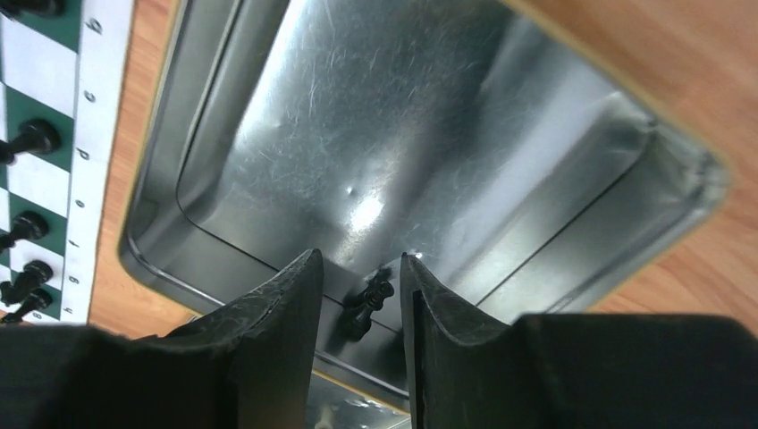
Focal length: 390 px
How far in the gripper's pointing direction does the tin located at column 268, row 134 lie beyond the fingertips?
7.2 cm
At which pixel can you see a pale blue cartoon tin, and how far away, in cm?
not found
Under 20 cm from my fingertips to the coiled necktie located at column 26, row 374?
no coiled necktie visible
